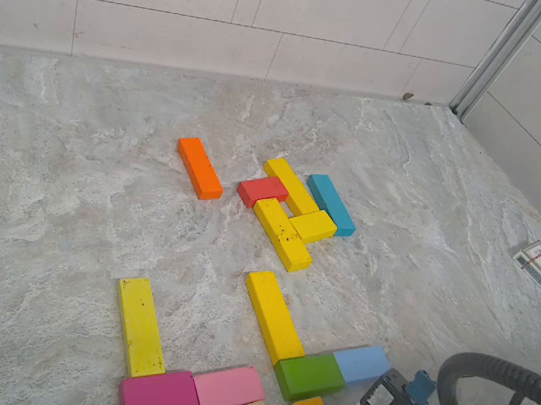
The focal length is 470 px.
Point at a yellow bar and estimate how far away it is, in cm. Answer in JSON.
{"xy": [135, 289], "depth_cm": 43.3}
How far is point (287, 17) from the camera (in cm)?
73.7
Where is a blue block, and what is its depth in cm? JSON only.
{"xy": [319, 183], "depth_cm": 61.8}
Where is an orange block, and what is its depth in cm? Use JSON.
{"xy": [206, 183], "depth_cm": 55.4}
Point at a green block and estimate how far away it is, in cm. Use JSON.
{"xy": [310, 375], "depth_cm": 43.0}
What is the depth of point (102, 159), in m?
0.54
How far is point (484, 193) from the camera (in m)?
0.76
